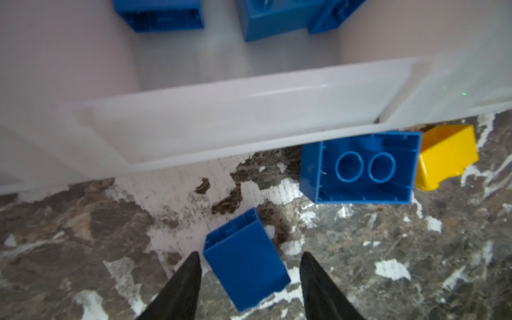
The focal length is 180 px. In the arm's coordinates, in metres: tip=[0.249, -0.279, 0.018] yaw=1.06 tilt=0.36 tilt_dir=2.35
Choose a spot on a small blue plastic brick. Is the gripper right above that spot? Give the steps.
Small blue plastic brick: at (244, 260)
Spot straight below the gripper: (248, 263)
Gap right in the picture ≈ -0.002 m
Gap up in the picture ≈ 0.006 m
Picture right, in the arm's axes = (cos(yaw), sin(yaw)) = (cos(1.06), sin(1.06)) = (0.489, 0.872)
Picture up, in the arm's axes = (-sin(yaw), cos(yaw)) = (-0.872, 0.489)
Move = gap right × picture right + gap up × picture up = -0.002 × (0.489, 0.872) + 0.006 × (-0.872, 0.489) = (-0.006, 0.001) m
Target = tip + move = (0.249, -0.279) + (-0.006, 0.001) = (0.243, -0.278) m
Length of the move = √((-0.006)² + 0.001²) = 0.006 m
Lined up (within 0.02 m)? 0.006 < 0.02, so yes
